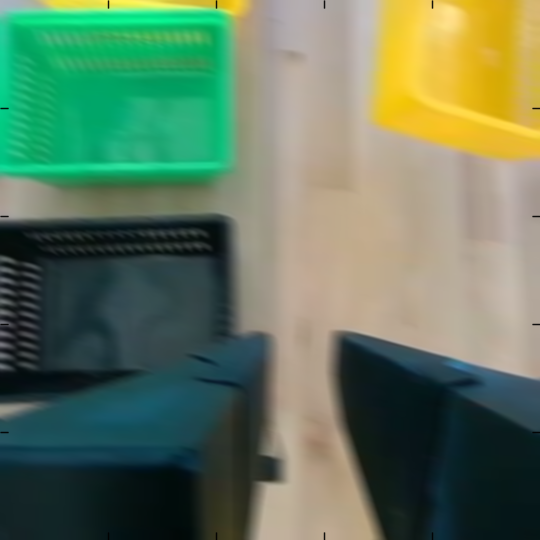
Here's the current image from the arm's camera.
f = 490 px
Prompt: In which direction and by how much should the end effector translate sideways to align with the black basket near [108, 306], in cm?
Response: 12.7 centimetres left

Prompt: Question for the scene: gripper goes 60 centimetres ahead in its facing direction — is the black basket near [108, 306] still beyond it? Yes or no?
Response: no

